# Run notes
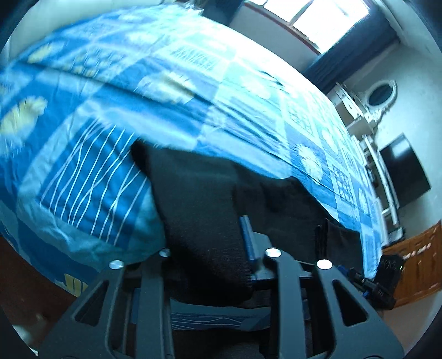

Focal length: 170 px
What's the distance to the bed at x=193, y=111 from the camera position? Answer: 31.1 cm
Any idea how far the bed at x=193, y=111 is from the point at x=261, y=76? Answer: 46.5 cm
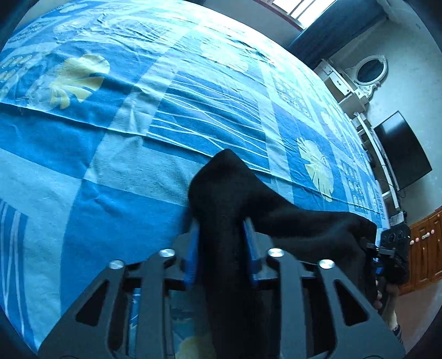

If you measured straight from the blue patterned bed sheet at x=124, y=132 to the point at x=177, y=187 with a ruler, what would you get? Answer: 7.3 cm
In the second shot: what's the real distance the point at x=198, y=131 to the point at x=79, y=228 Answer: 14.6 cm
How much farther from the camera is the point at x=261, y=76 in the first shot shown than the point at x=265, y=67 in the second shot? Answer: 18.4 cm
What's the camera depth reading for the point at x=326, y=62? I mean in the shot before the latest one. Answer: 198.1 cm
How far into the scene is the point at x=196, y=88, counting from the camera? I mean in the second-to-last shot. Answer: 35.2 cm
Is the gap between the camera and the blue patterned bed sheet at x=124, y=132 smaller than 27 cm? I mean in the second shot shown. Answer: yes
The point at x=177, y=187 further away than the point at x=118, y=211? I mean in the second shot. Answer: yes
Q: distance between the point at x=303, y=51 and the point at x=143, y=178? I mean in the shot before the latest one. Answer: 324.7 cm
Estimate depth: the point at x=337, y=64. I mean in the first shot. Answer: 193.4 cm
